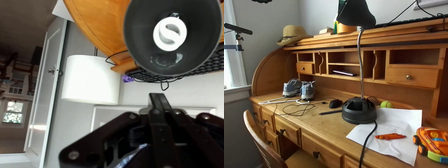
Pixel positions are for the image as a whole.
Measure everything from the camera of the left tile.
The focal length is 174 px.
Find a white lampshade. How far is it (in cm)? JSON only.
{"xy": [92, 79], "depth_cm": 87.6}
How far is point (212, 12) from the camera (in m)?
0.213
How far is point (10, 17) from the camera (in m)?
2.901
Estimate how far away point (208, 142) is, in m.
0.089
